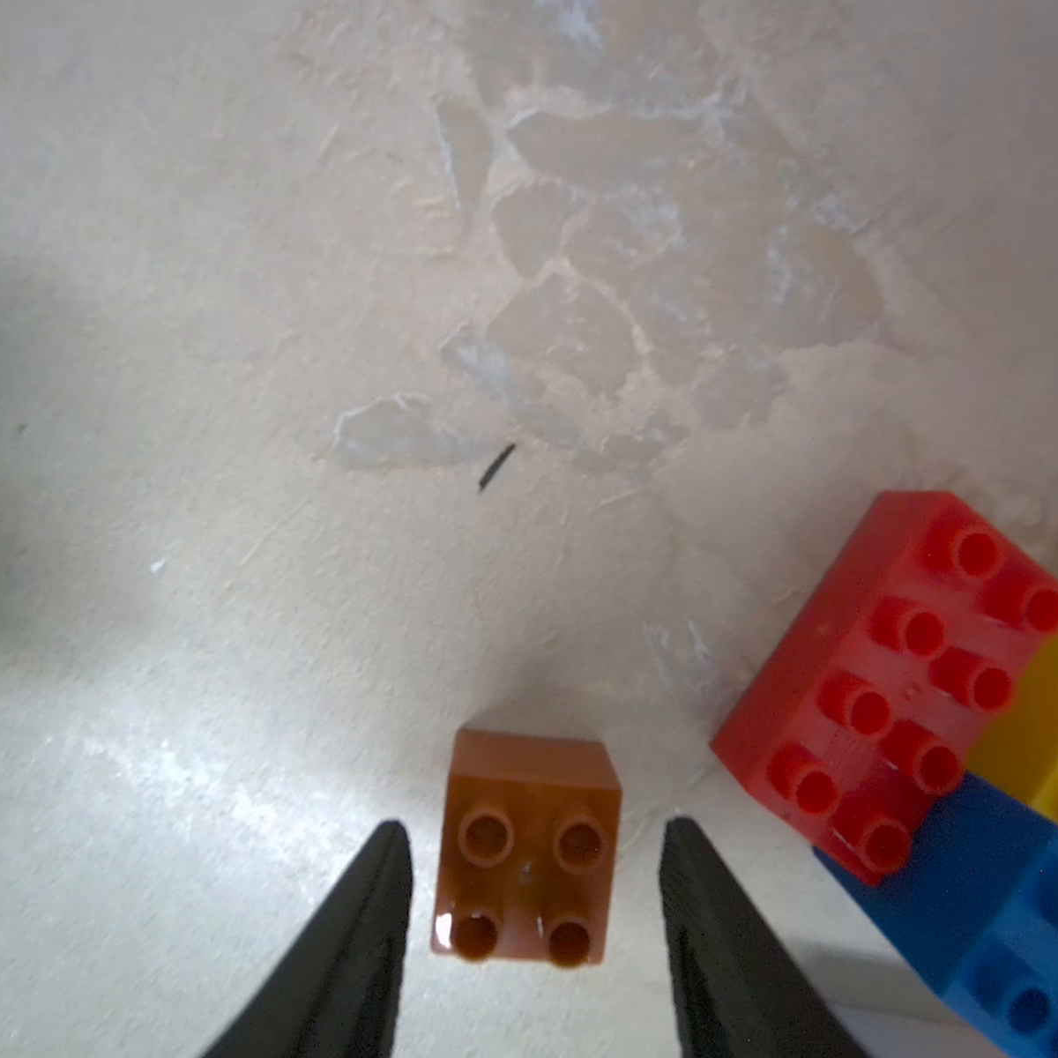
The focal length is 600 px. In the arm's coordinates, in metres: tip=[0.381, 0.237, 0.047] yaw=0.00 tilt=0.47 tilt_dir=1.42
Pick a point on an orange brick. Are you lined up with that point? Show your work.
Orange brick: pixel (525, 849)
Where the gripper would land: (536, 837)
Gap right in the image ≈ -0.002 m
Gap up in the image ≈ -0.002 m
Image right, in the arm's axes = (cos(yaw), sin(yaw)) = (cos(0.00), sin(0.00)) = (1.000, 0.000)
Image up, in the arm's axes = (-sin(yaw), cos(yaw)) = (0.000, 1.000)
Move = gap right × image right + gap up × image up = -0.002 × (1.000, 0.000) + (-0.002) × (0.000, 1.000) = (-0.002, -0.002) m
Target = tip + move = (0.381, 0.237) + (-0.002, -0.002) = (0.379, 0.235) m
Length of the move = √((-0.002)² + (-0.002)²) = 0.003 m
Lined up (within 0.02 m)? 0.003 < 0.02, so yes
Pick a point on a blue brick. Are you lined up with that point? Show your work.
Blue brick: pixel (1027, 906)
Where the gripper would land: (536, 837)
Gap right in the image ≈ 0.076 m
Gap up in the image ≈ -0.004 m
Image right, in the arm's axes = (cos(yaw), sin(yaw)) = (cos(0.00), sin(0.00)) = (1.000, 0.000)
Image up, in the arm's axes = (-sin(yaw), cos(yaw)) = (0.000, 1.000)
Move = gap right × image right + gap up × image up = 0.076 × (1.000, 0.000) + (-0.004) × (0.000, 1.000) = (0.076, -0.004) m
Target = tip + move = (0.381, 0.237) + (0.076, -0.004) = (0.457, 0.233) m
Length of the move = √(0.076² + (-0.004)²) = 0.076 m
Lined up (within 0.02 m)? 0.076 ≥ 0.02, so no
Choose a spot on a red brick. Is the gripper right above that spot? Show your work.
Red brick: pixel (891, 680)
Where the gripper would land: (536, 837)
Gap right in the image ≈ 0.067 m
Gap up in the image ≈ 0.024 m
Image right, in the arm's axes = (cos(yaw), sin(yaw)) = (cos(0.00), sin(0.00)) = (1.000, 0.000)
Image up, in the arm's axes = (-sin(yaw), cos(yaw)) = (0.000, 1.000)
Move = gap right × image right + gap up × image up = 0.067 × (1.000, 0.000) + 0.024 × (0.000, 1.000) = (0.067, 0.024) m
Target = tip + move = (0.381, 0.237) + (0.067, 0.024) = (0.448, 0.261) m
Length of the move = √(0.067² + 0.024²) = 0.071 m
Lined up (within 0.02 m)? 0.071 ≥ 0.02, so no
